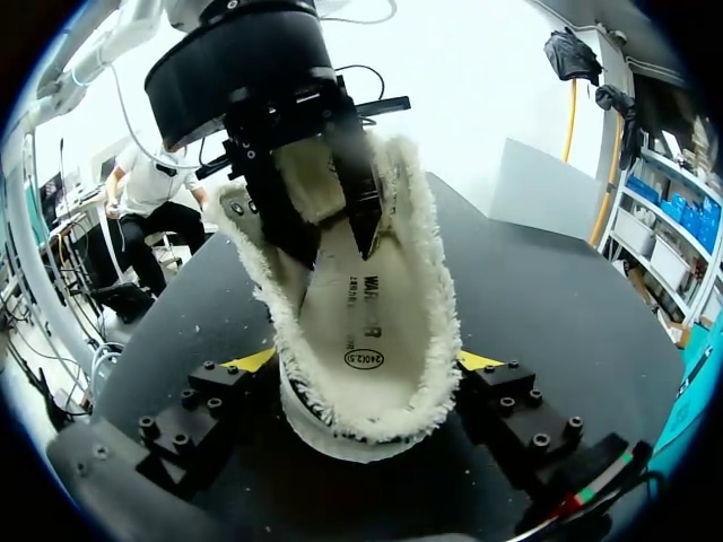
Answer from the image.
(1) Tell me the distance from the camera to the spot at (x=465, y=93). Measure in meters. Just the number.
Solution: 1.030
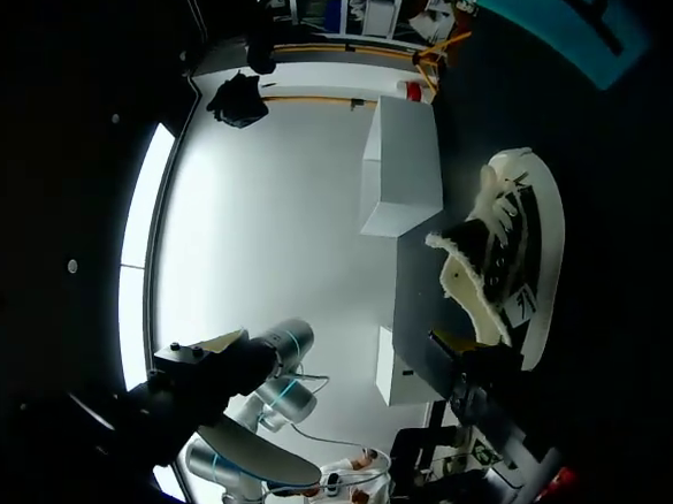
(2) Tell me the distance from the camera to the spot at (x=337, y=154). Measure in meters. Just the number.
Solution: 1.850
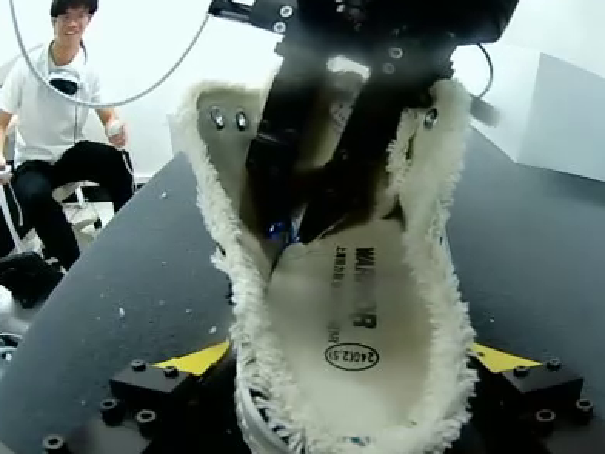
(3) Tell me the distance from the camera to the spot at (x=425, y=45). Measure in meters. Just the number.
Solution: 0.099
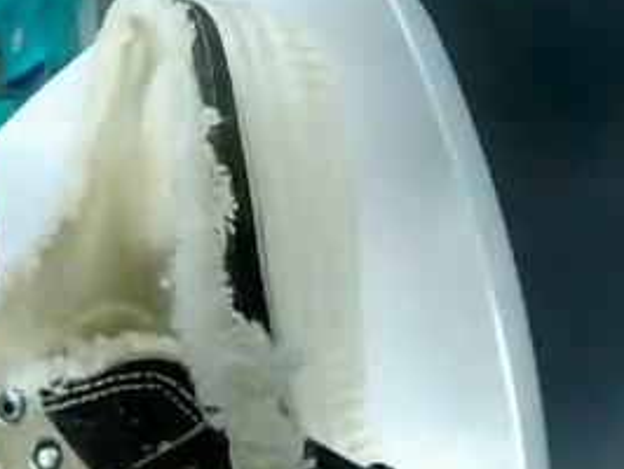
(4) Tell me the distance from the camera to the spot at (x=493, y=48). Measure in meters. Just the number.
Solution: 0.283
